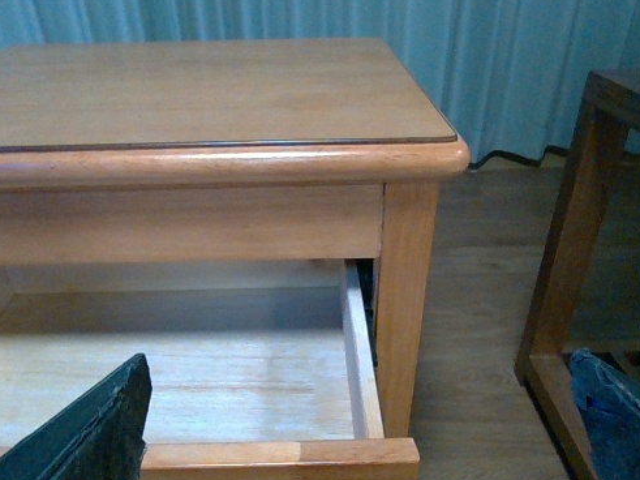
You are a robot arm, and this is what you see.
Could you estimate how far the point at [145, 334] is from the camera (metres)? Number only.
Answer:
0.464
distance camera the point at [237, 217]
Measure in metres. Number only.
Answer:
0.354
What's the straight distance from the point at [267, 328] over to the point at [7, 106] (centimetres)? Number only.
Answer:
28.1
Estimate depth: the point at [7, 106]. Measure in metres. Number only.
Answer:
0.406
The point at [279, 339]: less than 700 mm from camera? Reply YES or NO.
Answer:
YES
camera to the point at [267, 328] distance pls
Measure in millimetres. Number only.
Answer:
472
